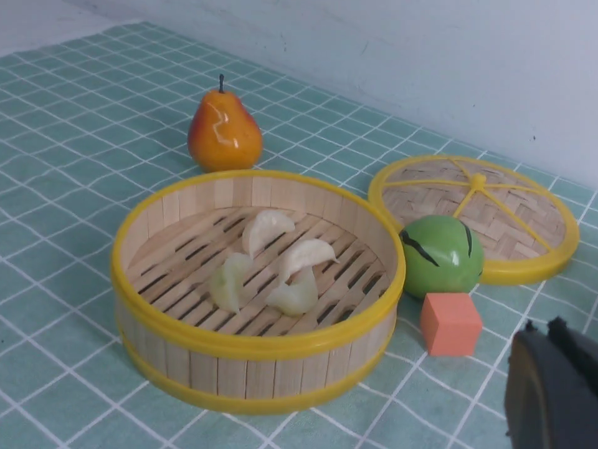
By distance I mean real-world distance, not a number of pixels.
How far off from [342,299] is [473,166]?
31.4 centimetres

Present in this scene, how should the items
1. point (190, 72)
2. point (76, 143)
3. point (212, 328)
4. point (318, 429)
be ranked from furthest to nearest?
1. point (190, 72)
2. point (76, 143)
3. point (212, 328)
4. point (318, 429)

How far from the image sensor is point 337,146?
754 millimetres

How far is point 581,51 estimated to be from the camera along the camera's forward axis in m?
0.64

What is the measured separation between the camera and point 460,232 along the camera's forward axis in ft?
1.55

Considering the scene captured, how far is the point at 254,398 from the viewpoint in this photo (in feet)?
1.27

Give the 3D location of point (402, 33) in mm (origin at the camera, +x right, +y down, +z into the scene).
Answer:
(139, -257, 763)

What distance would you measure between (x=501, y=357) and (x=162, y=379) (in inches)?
10.52

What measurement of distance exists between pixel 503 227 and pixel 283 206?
232 mm

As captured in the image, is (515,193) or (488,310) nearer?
(488,310)

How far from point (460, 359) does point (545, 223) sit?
0.22 metres

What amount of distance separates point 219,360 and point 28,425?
0.13 metres

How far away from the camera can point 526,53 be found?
0.68m

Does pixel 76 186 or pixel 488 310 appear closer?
pixel 488 310

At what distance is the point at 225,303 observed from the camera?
43.4 centimetres

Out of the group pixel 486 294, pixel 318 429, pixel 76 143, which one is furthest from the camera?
pixel 76 143

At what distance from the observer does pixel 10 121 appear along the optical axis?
74.7 cm

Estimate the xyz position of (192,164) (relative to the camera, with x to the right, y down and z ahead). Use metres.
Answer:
(-0.127, -0.071, 0.686)

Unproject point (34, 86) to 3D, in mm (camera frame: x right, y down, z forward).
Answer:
(-384, -200, 847)

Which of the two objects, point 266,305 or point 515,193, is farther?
point 515,193

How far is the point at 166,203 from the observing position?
471mm

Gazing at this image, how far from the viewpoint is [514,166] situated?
0.74 meters

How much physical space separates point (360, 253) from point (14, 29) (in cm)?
75.7
